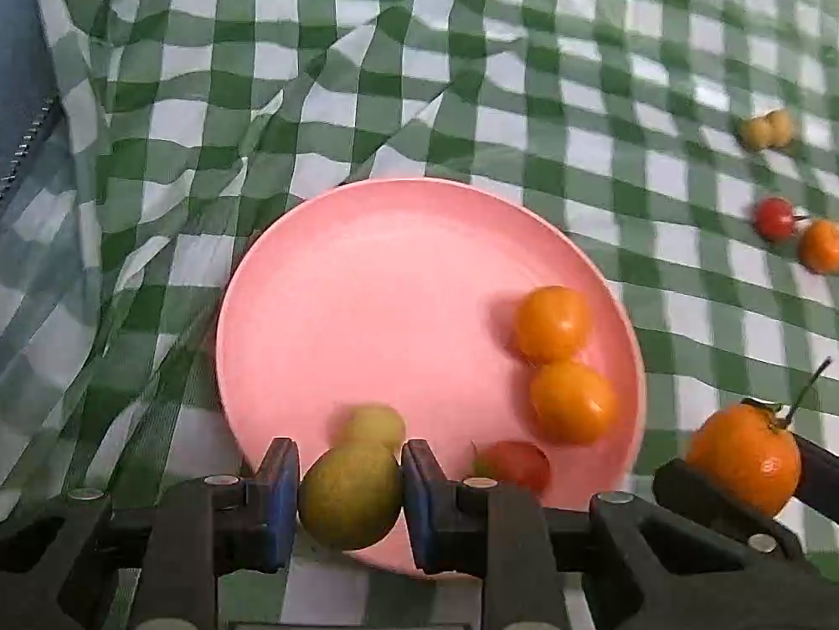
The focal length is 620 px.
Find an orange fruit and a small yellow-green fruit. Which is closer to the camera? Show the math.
Orange fruit: at (553, 319), depth ≈ 27.6 cm
Small yellow-green fruit: at (352, 485), depth ≈ 12.6 cm
Compare the depths: 12.6 < 27.6
Closer: small yellow-green fruit
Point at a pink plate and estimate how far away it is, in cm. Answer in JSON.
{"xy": [385, 289], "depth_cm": 30.2}
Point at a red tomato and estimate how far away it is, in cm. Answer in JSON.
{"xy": [516, 462], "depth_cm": 24.3}
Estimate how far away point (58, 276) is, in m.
0.27
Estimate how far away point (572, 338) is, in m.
0.27
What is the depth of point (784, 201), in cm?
35.7
